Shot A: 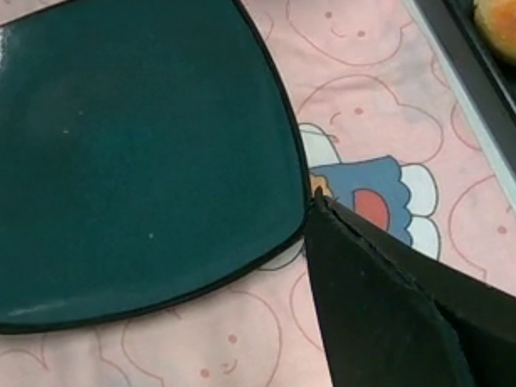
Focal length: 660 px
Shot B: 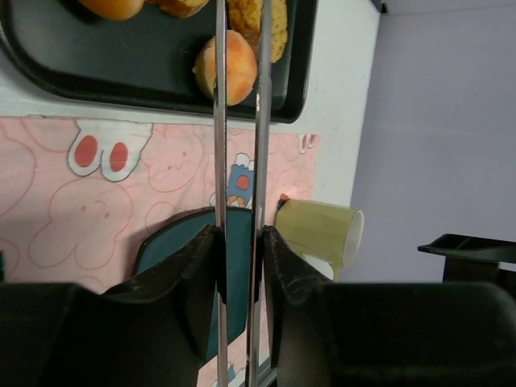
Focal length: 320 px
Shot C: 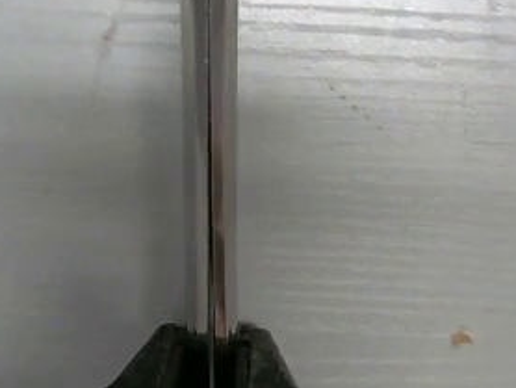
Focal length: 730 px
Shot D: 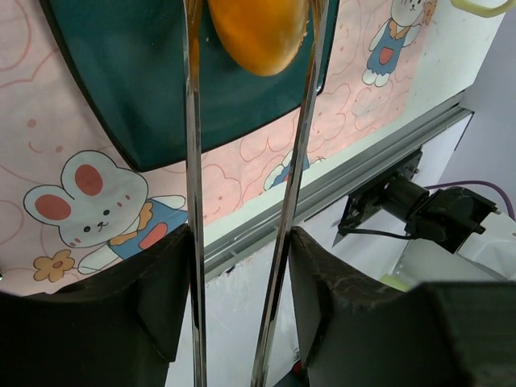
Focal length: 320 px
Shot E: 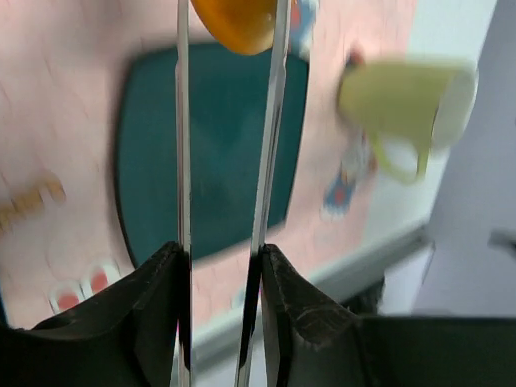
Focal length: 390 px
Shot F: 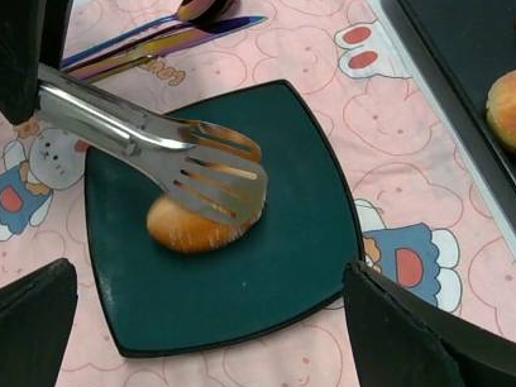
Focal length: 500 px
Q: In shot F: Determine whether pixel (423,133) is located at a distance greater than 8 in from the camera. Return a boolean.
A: True
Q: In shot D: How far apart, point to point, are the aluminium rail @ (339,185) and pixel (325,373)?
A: The real-world distance between the aluminium rail @ (339,185) and pixel (325,373) is approximately 15.0 in.
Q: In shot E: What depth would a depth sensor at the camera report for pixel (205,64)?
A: The distance between the lens and pixel (205,64) is 10.8 in.
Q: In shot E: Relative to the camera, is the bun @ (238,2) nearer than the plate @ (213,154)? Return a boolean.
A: True
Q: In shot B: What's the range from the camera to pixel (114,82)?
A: The range from the camera to pixel (114,82) is 9.0 in.
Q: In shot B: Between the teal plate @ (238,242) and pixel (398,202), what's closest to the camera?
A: Of the teal plate @ (238,242) and pixel (398,202), the shallower in depth is the teal plate @ (238,242).
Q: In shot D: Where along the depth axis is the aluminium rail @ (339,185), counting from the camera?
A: The z-distance from the camera to the aluminium rail @ (339,185) is 17.4 in.
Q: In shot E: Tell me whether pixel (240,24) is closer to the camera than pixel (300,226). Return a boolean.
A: True
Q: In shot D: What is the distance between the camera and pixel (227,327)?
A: The range from the camera to pixel (227,327) is 17.2 in.
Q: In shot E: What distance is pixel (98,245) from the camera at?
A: The estimated depth of pixel (98,245) from the camera is 11.2 in.
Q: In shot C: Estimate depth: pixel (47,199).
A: Relative to the camera, pixel (47,199) sits at a depth of 5.6 in.
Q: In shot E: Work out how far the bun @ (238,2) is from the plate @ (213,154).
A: The distance separating the bun @ (238,2) and the plate @ (213,154) is roughly 6.4 in.
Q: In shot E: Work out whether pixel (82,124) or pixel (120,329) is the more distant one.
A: Between pixel (82,124) and pixel (120,329), the more distant from the lens is pixel (82,124).
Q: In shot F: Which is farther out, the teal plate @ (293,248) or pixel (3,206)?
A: Between pixel (3,206) and the teal plate @ (293,248), the one that lies farther from the camera is pixel (3,206).
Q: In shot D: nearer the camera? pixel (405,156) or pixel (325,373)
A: Of the two, pixel (405,156) and pixel (325,373), the one nearest the camera is pixel (325,373).
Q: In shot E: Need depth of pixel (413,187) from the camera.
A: Pixel (413,187) appears at a camera distance of 26.1 in.
